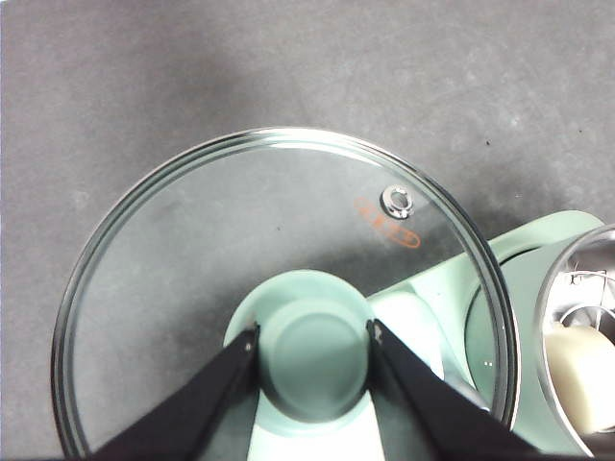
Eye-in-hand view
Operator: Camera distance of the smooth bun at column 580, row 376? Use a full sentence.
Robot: The distance between the lens and the smooth bun at column 580, row 376 is 260 mm.
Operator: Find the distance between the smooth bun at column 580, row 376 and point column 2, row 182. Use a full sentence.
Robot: The distance separating the smooth bun at column 580, row 376 and point column 2, row 182 is roughly 446 mm.
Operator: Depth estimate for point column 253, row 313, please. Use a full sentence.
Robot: Along the camera's viewing axis, point column 253, row 313 is 119 mm out.
